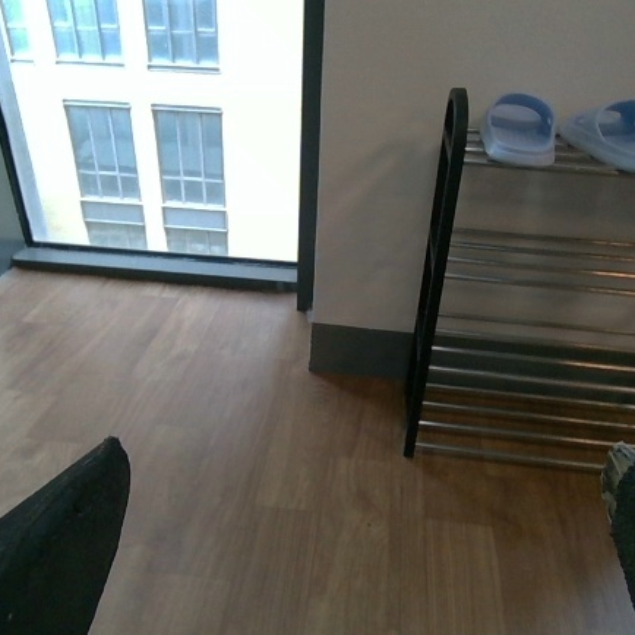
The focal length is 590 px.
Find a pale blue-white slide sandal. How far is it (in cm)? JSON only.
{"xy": [518, 126], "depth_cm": 78.5}
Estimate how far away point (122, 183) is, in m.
1.553
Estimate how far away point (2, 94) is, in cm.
143.1
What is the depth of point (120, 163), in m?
1.522
